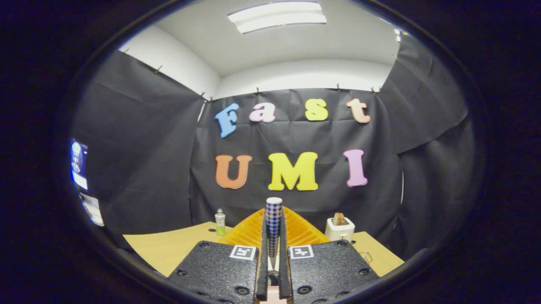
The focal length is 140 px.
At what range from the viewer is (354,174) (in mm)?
855

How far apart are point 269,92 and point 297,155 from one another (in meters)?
0.770

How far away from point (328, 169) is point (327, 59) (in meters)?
1.880

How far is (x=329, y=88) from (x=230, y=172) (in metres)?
1.280

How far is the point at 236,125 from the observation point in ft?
3.742

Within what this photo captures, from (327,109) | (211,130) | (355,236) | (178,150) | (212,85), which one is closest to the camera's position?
(355,236)

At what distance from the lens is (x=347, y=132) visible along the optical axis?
95.8 cm

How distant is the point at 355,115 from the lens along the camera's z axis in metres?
0.981

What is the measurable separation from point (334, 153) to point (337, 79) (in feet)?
3.524

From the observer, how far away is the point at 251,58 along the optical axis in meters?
1.539

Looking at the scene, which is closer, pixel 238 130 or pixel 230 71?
pixel 238 130

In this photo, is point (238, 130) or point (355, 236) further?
point (238, 130)

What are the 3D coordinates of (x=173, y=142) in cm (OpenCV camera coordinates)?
(-81.3, -12.3, 87.8)

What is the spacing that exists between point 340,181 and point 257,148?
2.228 feet

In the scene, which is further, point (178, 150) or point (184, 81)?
point (184, 81)

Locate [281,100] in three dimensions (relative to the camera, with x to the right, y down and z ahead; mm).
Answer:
(67, -574, 1145)

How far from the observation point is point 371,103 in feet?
3.205

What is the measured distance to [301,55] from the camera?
57.11 inches

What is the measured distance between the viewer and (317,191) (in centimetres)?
87.9

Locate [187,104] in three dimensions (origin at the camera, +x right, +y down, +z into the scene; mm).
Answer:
(-810, -542, 986)

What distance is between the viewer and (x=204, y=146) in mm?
1084

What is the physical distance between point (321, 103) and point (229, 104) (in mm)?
888

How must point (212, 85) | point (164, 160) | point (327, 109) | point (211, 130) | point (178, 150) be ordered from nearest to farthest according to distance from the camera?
point (164, 160), point (178, 150), point (327, 109), point (211, 130), point (212, 85)
